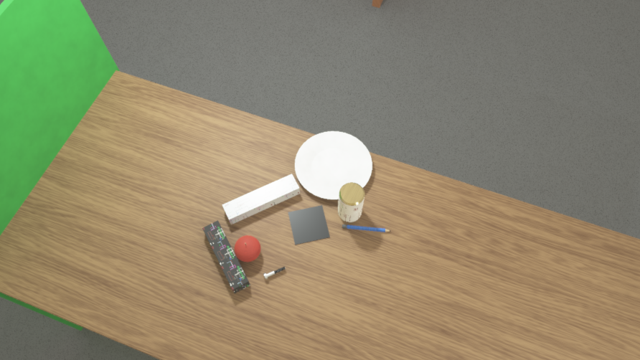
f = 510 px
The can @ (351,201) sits 1.28 m from the camera.
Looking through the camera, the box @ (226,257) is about 1.31 m away.
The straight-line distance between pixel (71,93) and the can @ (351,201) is 0.87 m.
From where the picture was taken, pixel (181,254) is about 1.35 m away.
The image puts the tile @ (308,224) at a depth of 1.38 m.
